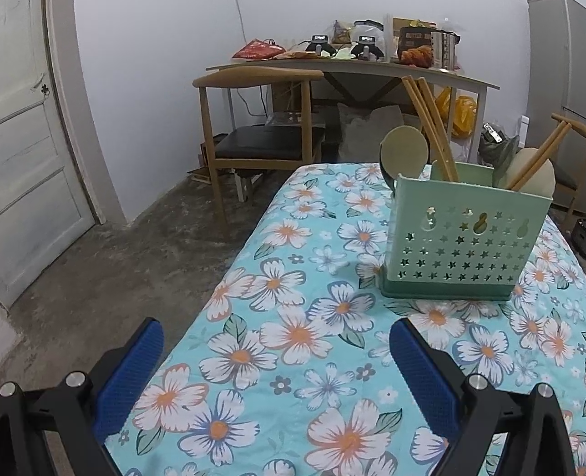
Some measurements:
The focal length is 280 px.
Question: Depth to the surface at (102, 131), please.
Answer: 105.3 centimetres, roughly.

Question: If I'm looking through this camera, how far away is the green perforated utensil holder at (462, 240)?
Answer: 24.5 centimetres.

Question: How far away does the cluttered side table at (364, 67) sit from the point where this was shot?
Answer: 86.8 centimetres.

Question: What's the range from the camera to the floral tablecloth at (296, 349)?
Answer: Looks like 24.4 centimetres.

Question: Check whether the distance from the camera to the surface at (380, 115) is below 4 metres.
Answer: Yes

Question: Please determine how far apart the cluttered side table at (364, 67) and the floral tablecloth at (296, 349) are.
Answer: The distance is about 99.6 centimetres.

